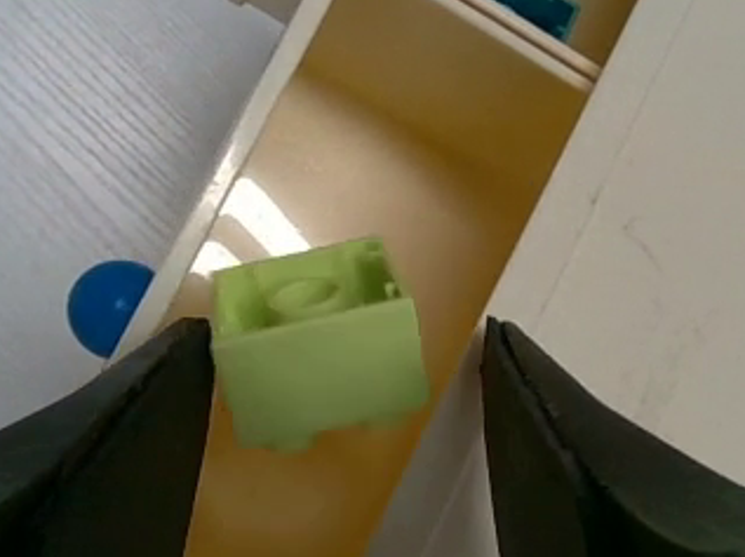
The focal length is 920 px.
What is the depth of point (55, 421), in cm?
9.9
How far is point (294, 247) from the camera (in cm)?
22.0
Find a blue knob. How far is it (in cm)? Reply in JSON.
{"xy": [109, 302], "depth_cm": 17.3}
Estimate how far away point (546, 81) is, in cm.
16.8
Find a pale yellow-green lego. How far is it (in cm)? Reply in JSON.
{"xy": [318, 341], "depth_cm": 13.7}
